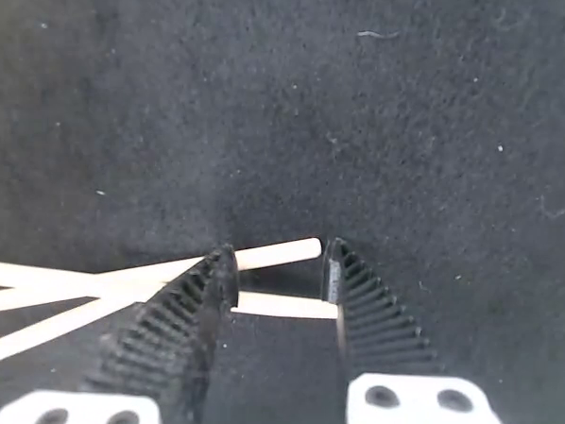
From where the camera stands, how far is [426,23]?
0.418ft

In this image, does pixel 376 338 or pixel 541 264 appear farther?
pixel 541 264

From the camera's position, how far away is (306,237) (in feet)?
0.490

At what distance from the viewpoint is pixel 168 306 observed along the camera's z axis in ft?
0.338

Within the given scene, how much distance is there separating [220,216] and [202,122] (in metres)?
0.032

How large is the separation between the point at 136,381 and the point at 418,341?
0.058m

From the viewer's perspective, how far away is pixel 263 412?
0.578 feet

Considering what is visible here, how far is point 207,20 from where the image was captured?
0.405 feet

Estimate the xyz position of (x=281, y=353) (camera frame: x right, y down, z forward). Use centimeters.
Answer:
(-0.1, 5.4, 16.6)

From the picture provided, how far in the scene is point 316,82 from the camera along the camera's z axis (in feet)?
0.432

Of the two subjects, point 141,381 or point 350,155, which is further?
point 350,155

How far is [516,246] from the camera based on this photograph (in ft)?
0.504

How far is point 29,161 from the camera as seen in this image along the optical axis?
0.443 ft

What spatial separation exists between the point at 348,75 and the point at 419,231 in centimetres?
5.9

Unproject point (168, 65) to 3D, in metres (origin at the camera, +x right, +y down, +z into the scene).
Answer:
(-0.034, -0.044, 0.127)

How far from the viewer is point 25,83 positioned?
126 millimetres

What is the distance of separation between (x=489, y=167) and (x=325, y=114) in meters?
0.058

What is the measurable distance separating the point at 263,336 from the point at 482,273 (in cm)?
8.3

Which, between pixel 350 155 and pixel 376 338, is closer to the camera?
pixel 376 338

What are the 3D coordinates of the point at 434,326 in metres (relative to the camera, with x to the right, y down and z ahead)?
(0.057, 0.043, 0.163)

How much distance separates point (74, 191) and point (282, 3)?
8.8 centimetres
